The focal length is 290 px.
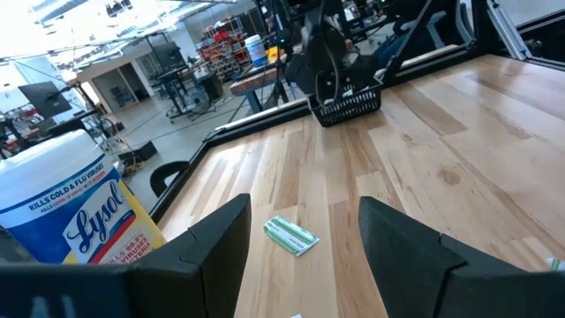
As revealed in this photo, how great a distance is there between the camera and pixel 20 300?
34 millimetres

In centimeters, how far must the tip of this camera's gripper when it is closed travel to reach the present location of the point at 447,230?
24.0

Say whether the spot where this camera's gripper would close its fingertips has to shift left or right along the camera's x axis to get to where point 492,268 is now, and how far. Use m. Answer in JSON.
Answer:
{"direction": "right", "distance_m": 0.033}

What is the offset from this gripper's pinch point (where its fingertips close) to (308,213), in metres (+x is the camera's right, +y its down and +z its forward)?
(0.023, 0.053, 0.289)

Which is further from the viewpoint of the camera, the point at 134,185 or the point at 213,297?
the point at 134,185

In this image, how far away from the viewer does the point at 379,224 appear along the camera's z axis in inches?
3.52

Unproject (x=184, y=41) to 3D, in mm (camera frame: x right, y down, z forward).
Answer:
(-1635, -1959, 4663)

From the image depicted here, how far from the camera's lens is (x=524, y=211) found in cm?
27.1

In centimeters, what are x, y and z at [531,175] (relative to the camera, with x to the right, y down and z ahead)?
(26.8, 1.5, 30.6)

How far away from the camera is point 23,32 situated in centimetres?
389.6

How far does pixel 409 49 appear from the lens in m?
0.73

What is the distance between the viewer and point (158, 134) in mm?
4362

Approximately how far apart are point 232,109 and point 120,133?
1.74 meters

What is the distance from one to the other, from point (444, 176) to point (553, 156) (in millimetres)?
110

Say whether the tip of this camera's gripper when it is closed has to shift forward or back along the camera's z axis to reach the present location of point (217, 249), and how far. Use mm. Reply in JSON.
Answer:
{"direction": "back", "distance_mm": 45}

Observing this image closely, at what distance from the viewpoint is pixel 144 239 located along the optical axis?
33.3 centimetres

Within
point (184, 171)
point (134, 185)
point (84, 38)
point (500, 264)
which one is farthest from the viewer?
point (84, 38)

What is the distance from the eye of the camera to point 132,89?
4.63 meters

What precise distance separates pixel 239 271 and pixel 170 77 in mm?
4850

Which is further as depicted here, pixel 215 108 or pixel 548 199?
pixel 215 108

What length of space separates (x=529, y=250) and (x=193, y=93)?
4700 mm

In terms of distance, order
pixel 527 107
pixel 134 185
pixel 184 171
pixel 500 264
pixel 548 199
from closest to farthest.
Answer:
1. pixel 500 264
2. pixel 548 199
3. pixel 527 107
4. pixel 184 171
5. pixel 134 185

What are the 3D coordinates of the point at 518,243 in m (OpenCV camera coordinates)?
(0.205, 0.072, 0.247)

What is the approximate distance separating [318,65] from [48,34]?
17.193 ft

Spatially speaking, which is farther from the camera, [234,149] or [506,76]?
[234,149]

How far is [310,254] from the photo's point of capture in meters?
0.33

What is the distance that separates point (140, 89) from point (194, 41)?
3.881 feet
